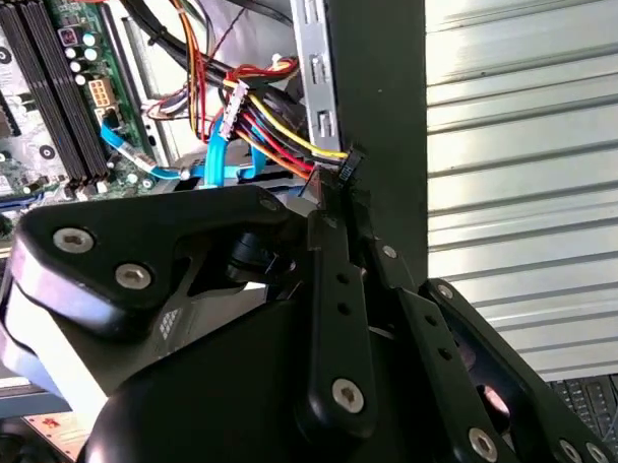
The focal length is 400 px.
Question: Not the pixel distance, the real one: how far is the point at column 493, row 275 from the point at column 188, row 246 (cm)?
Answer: 39.8 centimetres

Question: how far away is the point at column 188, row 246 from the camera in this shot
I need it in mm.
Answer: 91 millimetres

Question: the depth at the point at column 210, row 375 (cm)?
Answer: 6.5 centimetres

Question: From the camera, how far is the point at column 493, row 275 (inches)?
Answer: 16.5 inches

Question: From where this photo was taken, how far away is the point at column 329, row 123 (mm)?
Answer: 172 millimetres

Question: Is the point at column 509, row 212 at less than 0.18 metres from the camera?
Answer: No

